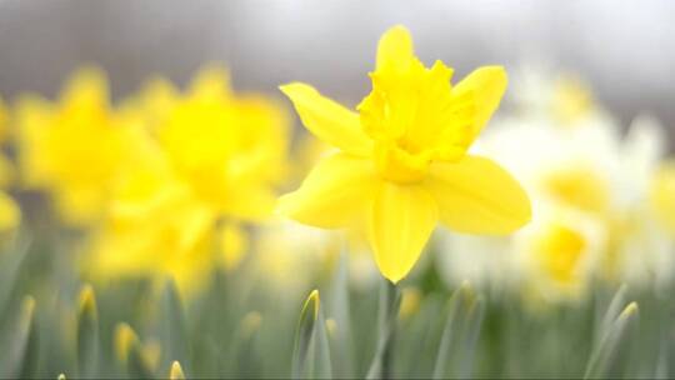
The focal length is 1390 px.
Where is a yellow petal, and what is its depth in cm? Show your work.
Pixel: (478, 196)
Endpoints: (428, 176), (529, 218)
Size in the image = sqrt((529 - 428)**2 + (218 - 176)**2) = 109 px
True size ~ 4.2 cm
Distance = focal length * true size / size in the image = 1390 * 4.2 / 109 = 53.6 cm
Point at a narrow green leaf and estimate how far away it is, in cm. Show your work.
Pixel: (173, 326)
Endpoints: (169, 279), (175, 360)
Size in the image = sqrt((175 - 169)**2 + (360 - 279)**2) = 81 px
True size ~ 3.3 cm
Distance = focal length * true size / size in the image = 1390 * 3.3 / 81 = 56.6 cm
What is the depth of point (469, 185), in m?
0.535
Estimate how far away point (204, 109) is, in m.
0.798
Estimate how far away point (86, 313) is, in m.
0.528
